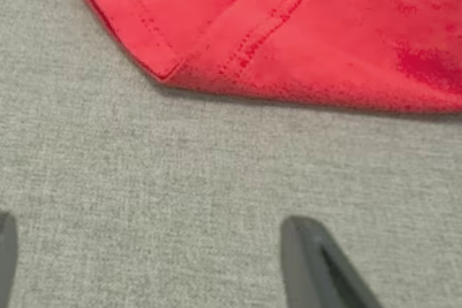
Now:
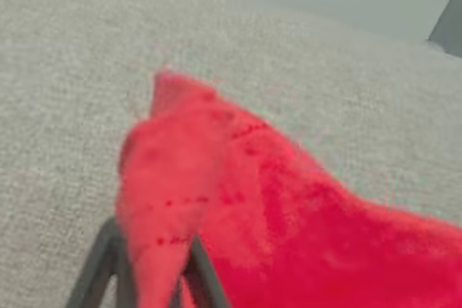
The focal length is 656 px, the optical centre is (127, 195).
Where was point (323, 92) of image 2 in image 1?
out of view
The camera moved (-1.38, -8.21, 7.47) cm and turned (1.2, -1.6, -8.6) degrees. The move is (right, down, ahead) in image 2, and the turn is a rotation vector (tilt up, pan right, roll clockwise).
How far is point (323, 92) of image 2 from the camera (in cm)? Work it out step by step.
Same point in image 1: out of view, so can't triangulate
Estimated depth: about 26.4 cm
